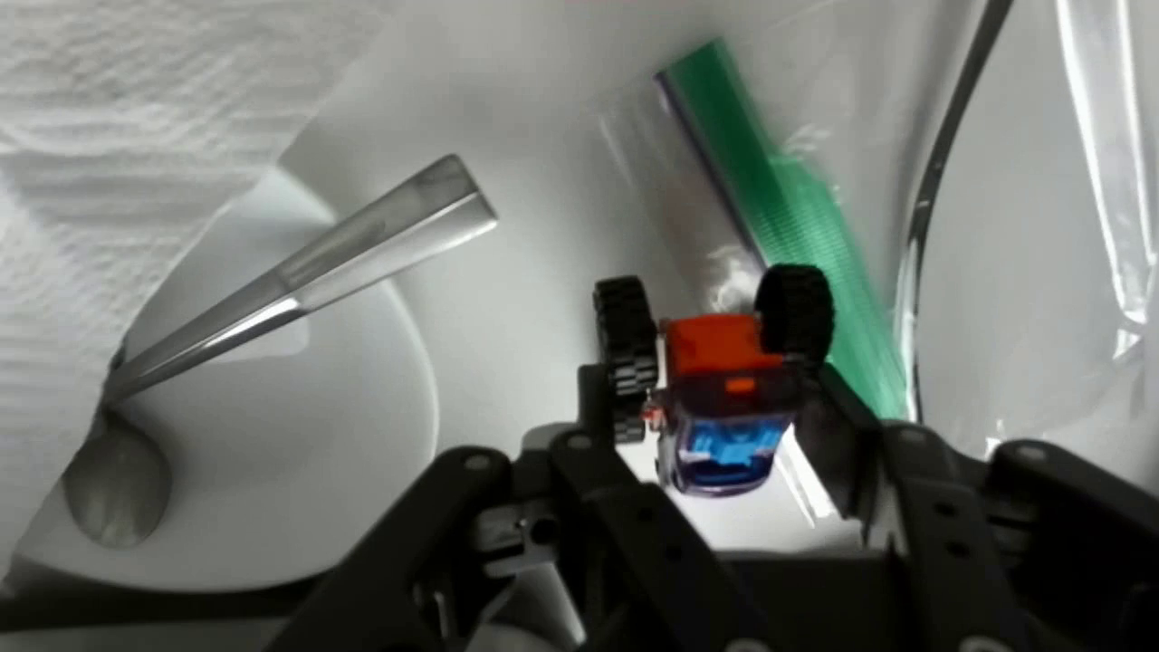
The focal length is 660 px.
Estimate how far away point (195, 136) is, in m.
0.141
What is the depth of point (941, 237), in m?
0.182
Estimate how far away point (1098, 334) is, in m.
0.198
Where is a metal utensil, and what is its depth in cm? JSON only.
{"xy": [362, 253], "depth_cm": 16.3}
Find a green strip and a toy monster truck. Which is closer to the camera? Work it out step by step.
Green strip: at (805, 245), depth ≈ 17.5 cm
Toy monster truck: at (715, 389), depth ≈ 14.4 cm
Depths: 14.4 < 17.5
Closer to the camera: toy monster truck
